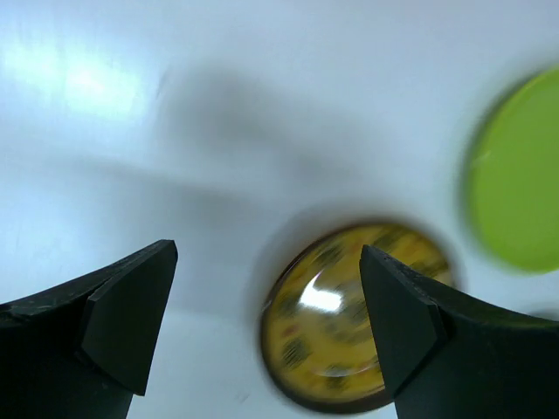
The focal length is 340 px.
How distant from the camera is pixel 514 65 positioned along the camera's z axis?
0.235 meters

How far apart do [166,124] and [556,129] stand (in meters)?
0.277

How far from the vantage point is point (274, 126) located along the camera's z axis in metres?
0.203

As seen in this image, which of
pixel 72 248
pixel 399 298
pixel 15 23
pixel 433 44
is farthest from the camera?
pixel 433 44

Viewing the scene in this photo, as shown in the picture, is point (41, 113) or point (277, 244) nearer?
point (41, 113)

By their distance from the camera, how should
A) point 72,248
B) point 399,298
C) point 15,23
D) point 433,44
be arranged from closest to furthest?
point 399,298, point 15,23, point 72,248, point 433,44

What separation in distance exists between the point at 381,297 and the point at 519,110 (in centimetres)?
20.7

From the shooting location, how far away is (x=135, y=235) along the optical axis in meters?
0.198

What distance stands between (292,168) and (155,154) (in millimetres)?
80

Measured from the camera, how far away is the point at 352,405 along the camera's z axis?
0.863ft

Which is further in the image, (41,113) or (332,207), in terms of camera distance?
(332,207)

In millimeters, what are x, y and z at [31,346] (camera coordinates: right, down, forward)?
(-47, 26, 65)

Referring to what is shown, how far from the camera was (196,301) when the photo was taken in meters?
0.218

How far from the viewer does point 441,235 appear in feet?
0.839

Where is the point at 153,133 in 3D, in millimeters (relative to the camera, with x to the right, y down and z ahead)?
(-69, -44, 187)

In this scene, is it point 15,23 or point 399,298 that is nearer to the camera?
point 399,298

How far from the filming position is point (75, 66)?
0.170m

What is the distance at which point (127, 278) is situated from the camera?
10.4 cm

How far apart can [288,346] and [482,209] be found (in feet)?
0.573

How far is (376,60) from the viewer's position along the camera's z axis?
21.0 centimetres

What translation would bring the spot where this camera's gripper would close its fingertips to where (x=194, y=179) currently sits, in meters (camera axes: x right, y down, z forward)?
(-0.043, -0.036, 0.049)

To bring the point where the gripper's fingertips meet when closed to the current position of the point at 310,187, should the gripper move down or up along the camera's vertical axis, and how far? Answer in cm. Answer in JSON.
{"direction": "up", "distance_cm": 3.3}

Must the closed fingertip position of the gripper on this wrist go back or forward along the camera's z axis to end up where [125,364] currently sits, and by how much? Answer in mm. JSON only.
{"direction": "back", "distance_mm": 46}

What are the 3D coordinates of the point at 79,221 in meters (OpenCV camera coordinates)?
(-0.111, 0.005, 0.188)

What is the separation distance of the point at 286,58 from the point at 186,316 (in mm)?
169

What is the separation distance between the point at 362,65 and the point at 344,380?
223 mm

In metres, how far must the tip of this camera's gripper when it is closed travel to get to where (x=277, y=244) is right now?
0.074
